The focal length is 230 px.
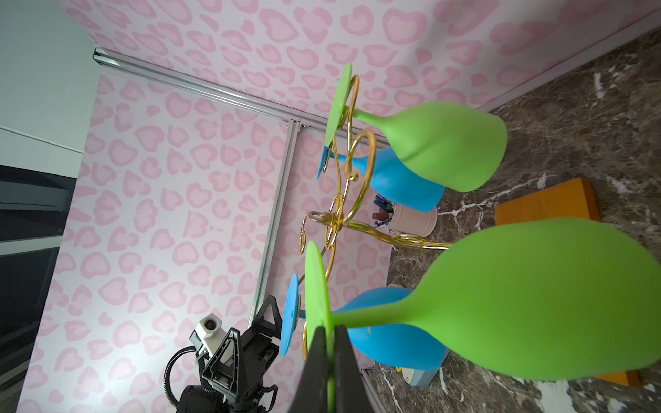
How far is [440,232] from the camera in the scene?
1.815ft

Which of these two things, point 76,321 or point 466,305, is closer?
point 466,305

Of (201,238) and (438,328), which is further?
(201,238)

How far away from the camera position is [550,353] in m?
0.101

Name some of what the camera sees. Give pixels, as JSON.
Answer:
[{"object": "disc", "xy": [316, 286]}]

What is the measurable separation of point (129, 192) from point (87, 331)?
37.3 cm

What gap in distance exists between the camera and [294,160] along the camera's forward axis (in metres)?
0.766

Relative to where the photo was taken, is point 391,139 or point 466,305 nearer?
point 466,305

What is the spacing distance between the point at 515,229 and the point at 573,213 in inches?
10.37

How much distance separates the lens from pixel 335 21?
1.337 ft

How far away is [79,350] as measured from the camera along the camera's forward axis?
0.634m

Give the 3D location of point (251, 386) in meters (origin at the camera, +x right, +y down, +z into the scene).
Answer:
(-0.113, 0.247, 0.342)

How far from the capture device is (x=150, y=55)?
2.044ft

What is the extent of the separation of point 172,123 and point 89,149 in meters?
0.226

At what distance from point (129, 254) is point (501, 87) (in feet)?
3.283

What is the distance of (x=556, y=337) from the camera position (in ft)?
0.328

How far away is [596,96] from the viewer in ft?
1.013

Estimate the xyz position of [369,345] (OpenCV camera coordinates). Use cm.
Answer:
(4.4, 13.5, 24.2)
